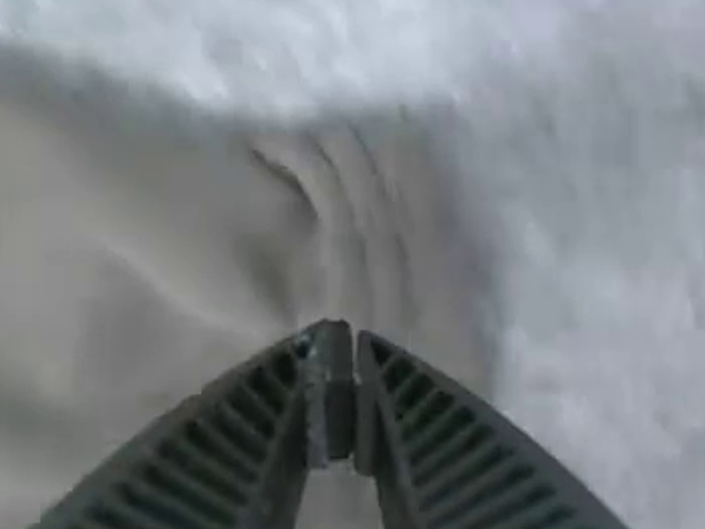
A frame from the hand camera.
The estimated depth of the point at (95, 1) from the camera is 16 centimeters.
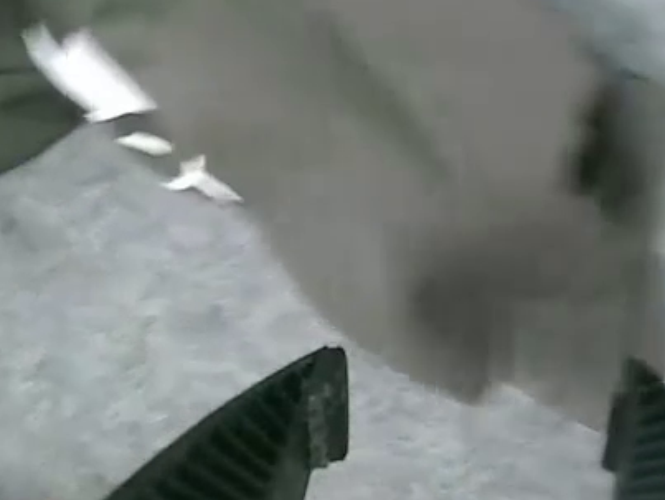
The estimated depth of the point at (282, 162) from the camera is 20 centimeters.
